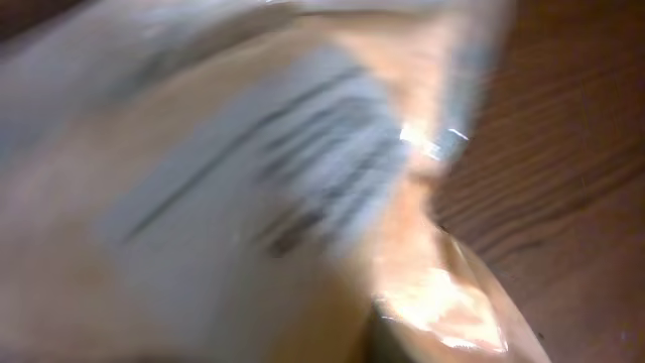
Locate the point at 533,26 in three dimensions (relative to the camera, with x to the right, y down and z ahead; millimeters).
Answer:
(85, -61, 128)

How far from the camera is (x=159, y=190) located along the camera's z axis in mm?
99

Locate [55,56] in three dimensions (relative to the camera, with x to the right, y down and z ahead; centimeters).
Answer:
(-6.8, -3.2, 8.3)

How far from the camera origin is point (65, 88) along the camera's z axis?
86mm

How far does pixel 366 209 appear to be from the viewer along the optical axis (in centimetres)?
12.0

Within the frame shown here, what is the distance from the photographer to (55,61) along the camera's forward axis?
0.274 feet

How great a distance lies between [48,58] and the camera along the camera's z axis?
3.27 inches

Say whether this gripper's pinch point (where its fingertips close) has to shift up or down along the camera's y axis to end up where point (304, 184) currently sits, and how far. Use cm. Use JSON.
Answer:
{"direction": "up", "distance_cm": 3.4}

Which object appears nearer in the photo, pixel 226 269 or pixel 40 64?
pixel 40 64

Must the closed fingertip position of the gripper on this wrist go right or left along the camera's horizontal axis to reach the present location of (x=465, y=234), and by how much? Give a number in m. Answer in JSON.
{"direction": "right", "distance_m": 0.058}

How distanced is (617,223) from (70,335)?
234mm

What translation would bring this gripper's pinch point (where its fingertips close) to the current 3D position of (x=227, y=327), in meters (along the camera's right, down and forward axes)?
(-0.029, 0.012, 0.009)

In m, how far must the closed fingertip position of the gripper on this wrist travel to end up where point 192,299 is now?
0.040

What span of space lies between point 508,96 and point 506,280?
7.9 centimetres

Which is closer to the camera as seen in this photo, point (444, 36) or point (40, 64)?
point (40, 64)

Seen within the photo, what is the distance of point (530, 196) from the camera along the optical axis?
0.460 feet

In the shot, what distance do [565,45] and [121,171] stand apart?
175 mm

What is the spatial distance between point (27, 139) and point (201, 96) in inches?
1.78

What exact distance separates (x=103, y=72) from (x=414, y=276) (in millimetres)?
124

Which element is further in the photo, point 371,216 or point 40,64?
point 371,216

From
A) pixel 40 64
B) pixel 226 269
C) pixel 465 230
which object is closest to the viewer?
pixel 40 64

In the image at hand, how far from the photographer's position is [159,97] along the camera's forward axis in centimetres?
9.6

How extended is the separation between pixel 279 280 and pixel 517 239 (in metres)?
0.104

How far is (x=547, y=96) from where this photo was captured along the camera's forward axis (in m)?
0.136

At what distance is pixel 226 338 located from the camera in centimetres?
10.3

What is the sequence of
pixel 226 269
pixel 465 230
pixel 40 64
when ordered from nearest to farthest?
pixel 40 64
pixel 226 269
pixel 465 230

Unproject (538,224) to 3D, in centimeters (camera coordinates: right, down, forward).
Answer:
(9.8, 2.0, 14.4)
